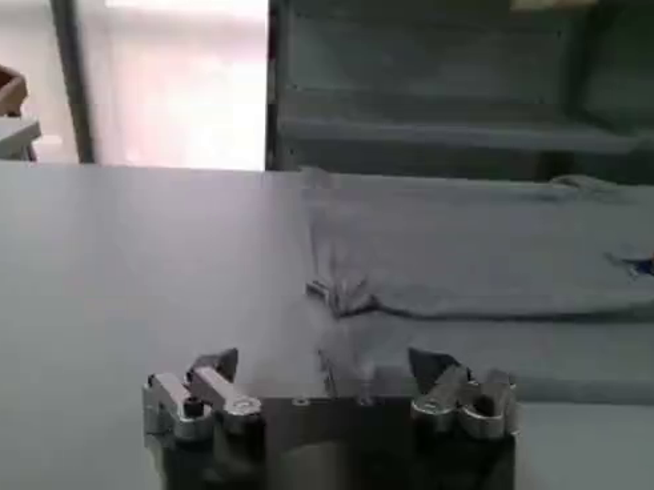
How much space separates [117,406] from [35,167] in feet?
1.284

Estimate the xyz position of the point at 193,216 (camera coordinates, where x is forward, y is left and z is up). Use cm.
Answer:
(39.9, 12.3, 2.6)

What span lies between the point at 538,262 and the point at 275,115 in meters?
0.675

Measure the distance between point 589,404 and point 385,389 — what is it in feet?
0.348

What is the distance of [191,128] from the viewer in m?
1.564

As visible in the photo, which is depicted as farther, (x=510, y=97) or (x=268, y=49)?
(x=510, y=97)

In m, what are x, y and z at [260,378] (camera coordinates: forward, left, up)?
(0.230, 0.035, -0.071)

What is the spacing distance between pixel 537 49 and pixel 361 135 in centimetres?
71.2

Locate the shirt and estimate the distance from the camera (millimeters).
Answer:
[510, 252], 386 millimeters

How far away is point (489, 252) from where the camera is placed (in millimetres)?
383

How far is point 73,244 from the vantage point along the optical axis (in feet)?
1.101

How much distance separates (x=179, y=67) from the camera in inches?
57.84

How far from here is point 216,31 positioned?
56.11 inches

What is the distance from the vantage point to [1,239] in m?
0.332

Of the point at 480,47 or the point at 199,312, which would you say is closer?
the point at 199,312

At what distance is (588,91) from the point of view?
1356 mm

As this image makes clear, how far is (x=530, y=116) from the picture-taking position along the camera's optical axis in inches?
49.89

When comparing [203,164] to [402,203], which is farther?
[203,164]
